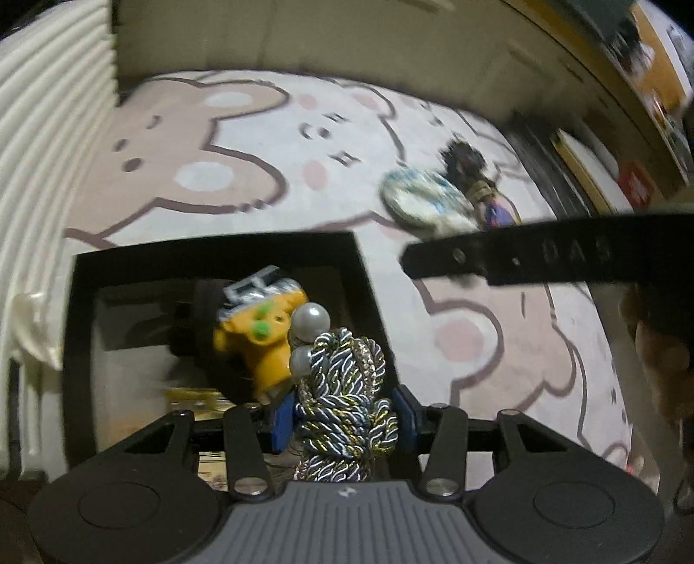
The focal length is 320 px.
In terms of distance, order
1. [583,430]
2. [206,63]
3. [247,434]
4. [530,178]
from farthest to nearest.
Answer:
[530,178] > [206,63] > [583,430] > [247,434]

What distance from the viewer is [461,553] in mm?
41

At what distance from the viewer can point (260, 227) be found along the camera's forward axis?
10.97 inches

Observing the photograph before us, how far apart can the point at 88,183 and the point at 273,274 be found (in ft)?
0.87

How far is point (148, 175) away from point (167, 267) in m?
0.16

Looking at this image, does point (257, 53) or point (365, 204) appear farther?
point (257, 53)

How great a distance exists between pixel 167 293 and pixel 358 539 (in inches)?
8.97

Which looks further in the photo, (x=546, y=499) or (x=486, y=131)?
(x=486, y=131)

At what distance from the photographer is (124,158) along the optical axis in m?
0.27

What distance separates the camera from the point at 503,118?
588 millimetres

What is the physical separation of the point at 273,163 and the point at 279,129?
7.2 centimetres

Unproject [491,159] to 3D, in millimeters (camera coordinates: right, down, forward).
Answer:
(269, -291, 506)

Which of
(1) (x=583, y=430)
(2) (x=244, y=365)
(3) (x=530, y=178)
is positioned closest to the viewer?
(2) (x=244, y=365)

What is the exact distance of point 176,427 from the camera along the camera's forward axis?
0.269 ft

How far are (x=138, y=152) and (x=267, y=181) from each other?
0.541ft

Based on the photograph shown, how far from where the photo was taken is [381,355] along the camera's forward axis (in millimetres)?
145

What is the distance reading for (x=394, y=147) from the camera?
1.318ft

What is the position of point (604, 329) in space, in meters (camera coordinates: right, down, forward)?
(0.453, 0.023, 0.434)

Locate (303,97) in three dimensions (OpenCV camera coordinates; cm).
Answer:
(-6.3, -32.3, 39.7)

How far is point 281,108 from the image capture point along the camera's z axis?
0.37 metres

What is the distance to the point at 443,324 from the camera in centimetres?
29.7

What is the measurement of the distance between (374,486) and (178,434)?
5.6 centimetres
